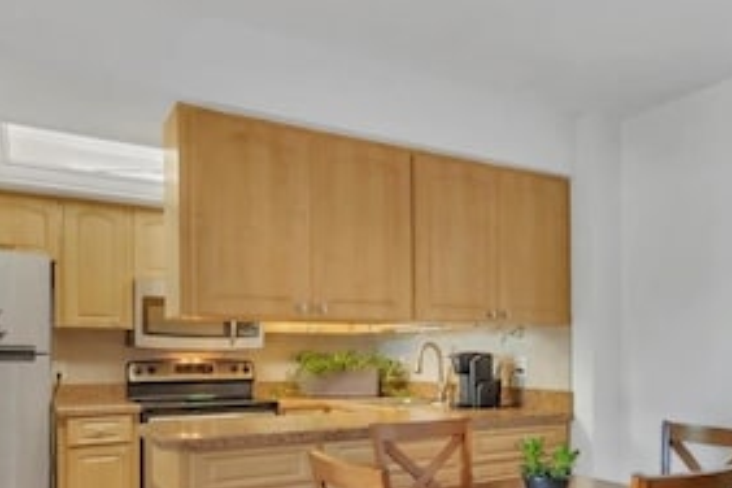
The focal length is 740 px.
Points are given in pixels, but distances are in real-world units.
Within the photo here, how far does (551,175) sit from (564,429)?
133cm

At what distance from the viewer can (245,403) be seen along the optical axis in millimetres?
5259

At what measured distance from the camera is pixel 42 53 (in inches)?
112

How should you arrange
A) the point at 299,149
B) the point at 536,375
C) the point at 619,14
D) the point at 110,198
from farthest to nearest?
the point at 110,198
the point at 536,375
the point at 299,149
the point at 619,14

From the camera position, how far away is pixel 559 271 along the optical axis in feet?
12.5

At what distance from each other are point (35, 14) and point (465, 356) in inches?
91.3

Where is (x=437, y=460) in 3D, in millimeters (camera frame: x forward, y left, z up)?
(2673, -265, -803)

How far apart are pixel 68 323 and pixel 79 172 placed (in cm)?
93

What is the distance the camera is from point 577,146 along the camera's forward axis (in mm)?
3847

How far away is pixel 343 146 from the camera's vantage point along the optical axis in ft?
11.1

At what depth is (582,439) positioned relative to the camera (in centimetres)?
352

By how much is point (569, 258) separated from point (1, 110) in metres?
2.54

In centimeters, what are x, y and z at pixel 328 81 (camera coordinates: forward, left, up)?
(328, 12, 64)

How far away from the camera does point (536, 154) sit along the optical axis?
373 cm

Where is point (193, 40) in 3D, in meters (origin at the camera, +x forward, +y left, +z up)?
(3.05, 0.58, 0.71)

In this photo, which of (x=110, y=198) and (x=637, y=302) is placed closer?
(x=637, y=302)

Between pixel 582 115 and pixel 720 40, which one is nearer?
pixel 720 40

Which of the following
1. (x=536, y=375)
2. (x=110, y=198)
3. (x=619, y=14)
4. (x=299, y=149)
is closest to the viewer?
(x=619, y=14)

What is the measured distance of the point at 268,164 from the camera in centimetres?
323

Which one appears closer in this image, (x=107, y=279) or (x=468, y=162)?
(x=468, y=162)

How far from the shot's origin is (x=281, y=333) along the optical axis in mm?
5674

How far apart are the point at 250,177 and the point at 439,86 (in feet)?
3.13

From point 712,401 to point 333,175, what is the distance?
1944mm
